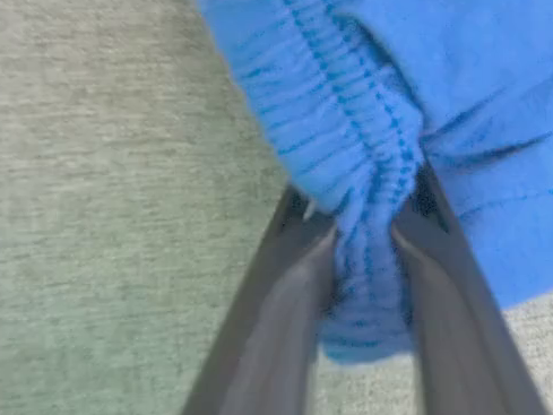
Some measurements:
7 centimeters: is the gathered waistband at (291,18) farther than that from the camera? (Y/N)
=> Y.
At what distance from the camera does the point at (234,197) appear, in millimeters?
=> 123 millimeters.
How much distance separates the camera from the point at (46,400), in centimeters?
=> 12.6 centimeters.
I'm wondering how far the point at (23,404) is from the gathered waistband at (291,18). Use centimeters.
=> 9.5 centimeters.
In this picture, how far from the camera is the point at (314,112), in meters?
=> 0.101 meters.
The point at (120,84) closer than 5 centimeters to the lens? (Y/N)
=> N.
